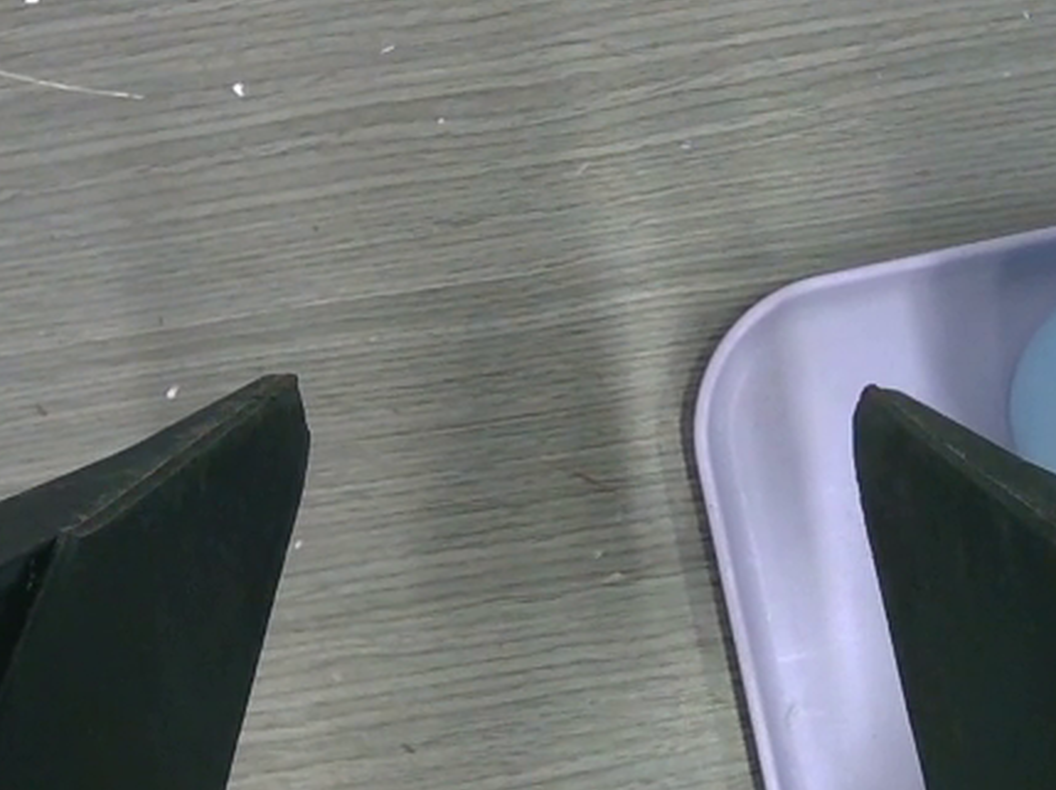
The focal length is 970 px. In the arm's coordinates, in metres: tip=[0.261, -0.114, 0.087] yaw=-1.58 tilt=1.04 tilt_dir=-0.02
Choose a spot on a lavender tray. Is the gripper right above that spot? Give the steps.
Lavender tray: pixel (939, 326)
Going straight down, the gripper lands at: (569, 415)
Gap right in the image ≈ 0.085 m
Gap up in the image ≈ 0.021 m
Image right, in the arm's axes = (cos(yaw), sin(yaw)) = (cos(-1.58), sin(-1.58)) = (-0.009, -1.000)
Image up, in the arm's axes = (-sin(yaw), cos(yaw)) = (1.000, -0.009)
Move = gap right · image right + gap up · image up = 0.085 · (-0.009, -1.000) + 0.021 · (1.000, -0.009) = (0.020, -0.085) m
New position = tip + move = (0.261, -0.114) + (0.020, -0.085) = (0.281, -0.199) m
Distance to move = √(0.020² + (-0.085)²) = 0.087 m
Lined up (within 0.02 m)? 0.087 ≥ 0.02, so no
